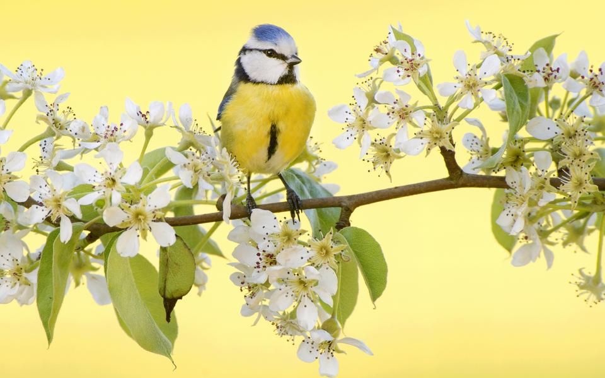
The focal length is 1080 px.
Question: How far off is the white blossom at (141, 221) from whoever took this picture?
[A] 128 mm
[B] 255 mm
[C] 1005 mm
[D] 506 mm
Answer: [D]

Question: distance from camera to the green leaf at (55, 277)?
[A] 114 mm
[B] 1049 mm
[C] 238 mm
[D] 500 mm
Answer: [D]

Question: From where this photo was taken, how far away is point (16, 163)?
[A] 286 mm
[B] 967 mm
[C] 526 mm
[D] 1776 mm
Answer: [C]

